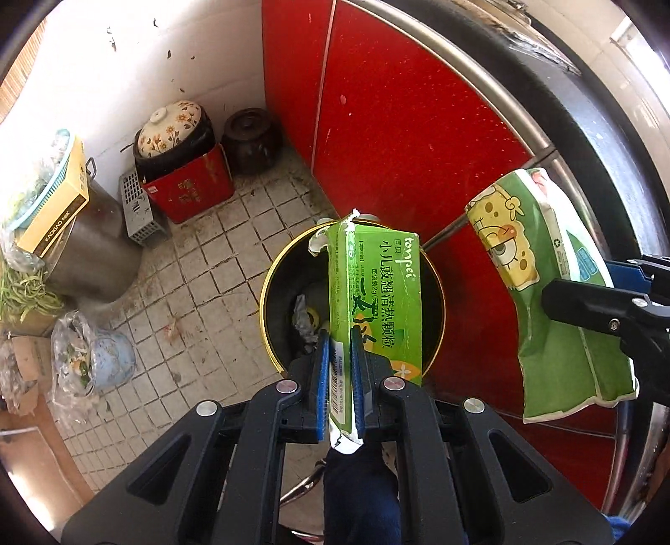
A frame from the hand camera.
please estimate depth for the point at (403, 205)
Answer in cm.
38.4 centimetres.
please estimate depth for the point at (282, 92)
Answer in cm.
54.9 centimetres.
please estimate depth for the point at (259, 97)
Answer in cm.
67.3 centimetres.
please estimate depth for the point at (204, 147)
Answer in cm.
51.8 centimetres.
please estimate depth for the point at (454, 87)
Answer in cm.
18.1 centimetres.
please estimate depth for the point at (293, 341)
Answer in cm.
40.3 centimetres.
